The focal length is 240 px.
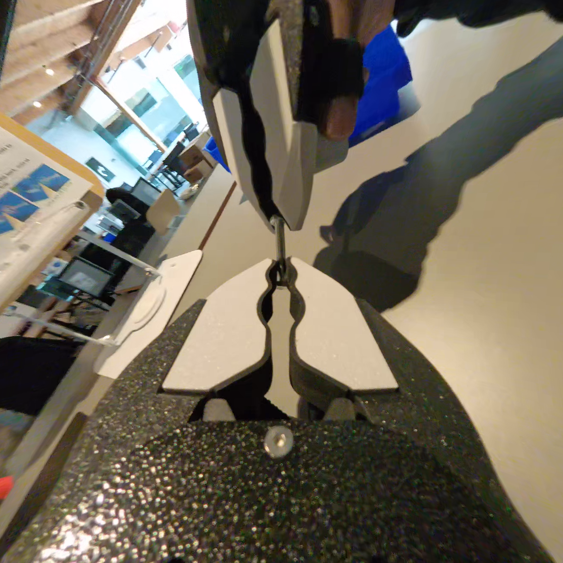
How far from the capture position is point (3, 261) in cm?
30.6

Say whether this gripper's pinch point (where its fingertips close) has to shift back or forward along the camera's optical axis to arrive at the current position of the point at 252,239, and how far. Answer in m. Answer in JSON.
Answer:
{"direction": "forward", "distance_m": 0.196}

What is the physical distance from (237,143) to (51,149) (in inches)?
16.52

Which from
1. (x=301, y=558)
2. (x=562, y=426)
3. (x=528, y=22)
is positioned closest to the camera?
(x=301, y=558)

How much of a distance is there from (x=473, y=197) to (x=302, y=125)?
0.156 meters

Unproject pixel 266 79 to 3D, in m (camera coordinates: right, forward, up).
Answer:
(-0.007, 0.114, 0.098)

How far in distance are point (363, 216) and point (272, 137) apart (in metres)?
0.146

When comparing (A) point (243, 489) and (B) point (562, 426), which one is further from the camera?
(B) point (562, 426)

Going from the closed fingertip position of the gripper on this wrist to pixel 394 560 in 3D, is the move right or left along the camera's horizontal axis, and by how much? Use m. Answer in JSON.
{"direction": "right", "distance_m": 0.018}

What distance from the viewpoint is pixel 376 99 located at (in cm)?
29.6

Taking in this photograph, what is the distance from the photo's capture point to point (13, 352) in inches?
84.95

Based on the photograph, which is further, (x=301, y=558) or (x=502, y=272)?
(x=502, y=272)

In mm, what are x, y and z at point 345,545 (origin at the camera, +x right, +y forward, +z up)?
(10, 38, -42)

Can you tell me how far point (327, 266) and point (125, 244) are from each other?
8.191 feet

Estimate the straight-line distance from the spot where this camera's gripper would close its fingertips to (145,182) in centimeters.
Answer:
282.8

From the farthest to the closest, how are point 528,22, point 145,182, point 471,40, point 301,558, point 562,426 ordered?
1. point 145,182
2. point 471,40
3. point 528,22
4. point 562,426
5. point 301,558

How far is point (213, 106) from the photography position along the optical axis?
5.97 inches

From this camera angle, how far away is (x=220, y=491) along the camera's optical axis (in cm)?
4.3

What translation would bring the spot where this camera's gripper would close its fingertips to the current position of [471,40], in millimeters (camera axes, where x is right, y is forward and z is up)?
(250, 167, 308)

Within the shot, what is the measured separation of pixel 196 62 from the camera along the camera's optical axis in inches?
5.89

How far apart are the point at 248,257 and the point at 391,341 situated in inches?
10.22

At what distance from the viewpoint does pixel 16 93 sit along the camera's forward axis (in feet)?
15.163

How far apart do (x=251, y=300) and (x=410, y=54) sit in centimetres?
53.5

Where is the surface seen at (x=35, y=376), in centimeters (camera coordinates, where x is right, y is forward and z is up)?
(-193.2, 185.9, -74.4)

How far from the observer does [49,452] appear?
12.74 inches

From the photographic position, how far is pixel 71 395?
38.6 cm

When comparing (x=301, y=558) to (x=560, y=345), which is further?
(x=560, y=345)
